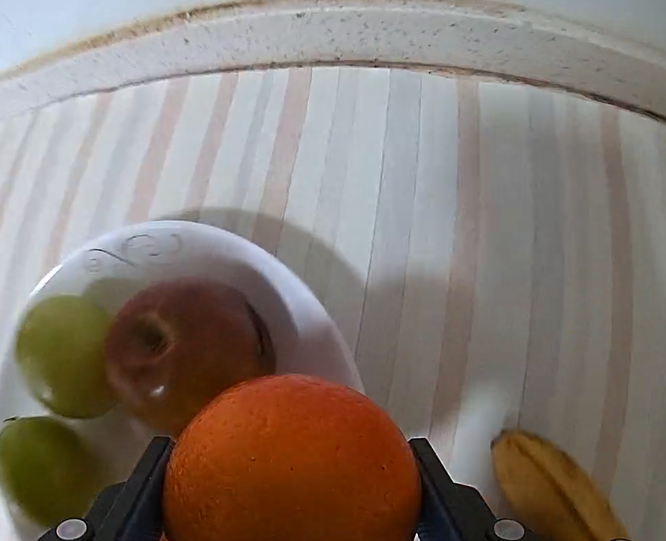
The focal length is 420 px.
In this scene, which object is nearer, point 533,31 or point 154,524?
point 154,524

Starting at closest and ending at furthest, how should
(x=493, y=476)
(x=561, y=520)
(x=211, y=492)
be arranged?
1. (x=211, y=492)
2. (x=561, y=520)
3. (x=493, y=476)

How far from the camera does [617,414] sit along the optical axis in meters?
0.16

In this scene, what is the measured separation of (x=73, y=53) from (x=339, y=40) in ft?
0.57

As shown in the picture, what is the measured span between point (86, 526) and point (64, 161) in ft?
0.88

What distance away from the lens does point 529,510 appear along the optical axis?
0.14 meters

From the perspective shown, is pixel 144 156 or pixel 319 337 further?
pixel 144 156

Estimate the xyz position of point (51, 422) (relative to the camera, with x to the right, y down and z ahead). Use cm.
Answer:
(-13.0, 6.7, 15.7)

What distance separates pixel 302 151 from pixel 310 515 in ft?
0.59

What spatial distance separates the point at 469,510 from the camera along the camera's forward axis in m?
0.07

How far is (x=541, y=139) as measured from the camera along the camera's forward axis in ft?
0.66

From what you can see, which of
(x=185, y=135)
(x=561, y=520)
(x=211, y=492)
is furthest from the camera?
(x=185, y=135)

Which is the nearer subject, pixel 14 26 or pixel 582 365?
pixel 582 365

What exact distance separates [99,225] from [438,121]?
0.20 m

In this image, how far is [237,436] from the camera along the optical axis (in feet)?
0.27

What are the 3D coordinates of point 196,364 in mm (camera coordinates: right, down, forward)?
(-44, 30, 131)

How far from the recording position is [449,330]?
0.593 ft

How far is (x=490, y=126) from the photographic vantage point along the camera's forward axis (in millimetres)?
206

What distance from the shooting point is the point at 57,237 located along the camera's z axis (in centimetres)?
23.0

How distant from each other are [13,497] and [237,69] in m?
0.27

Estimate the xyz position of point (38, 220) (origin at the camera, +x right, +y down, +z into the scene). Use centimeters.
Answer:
(-19.6, -4.2, 23.8)

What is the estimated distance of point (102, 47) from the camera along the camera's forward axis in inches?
8.52

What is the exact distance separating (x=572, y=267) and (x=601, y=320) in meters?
0.03
